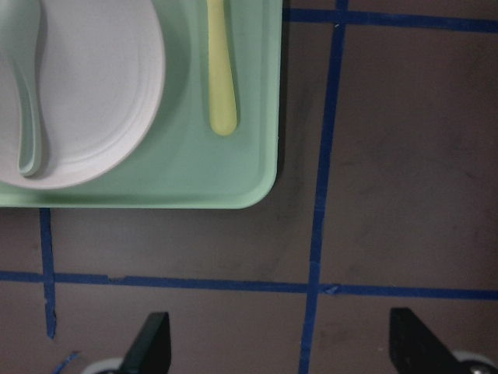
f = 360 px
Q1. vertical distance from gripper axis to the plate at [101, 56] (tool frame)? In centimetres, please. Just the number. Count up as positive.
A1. 14.9

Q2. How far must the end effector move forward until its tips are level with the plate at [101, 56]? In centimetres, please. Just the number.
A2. 14.2

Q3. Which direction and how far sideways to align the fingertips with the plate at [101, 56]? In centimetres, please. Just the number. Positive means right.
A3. -13.2

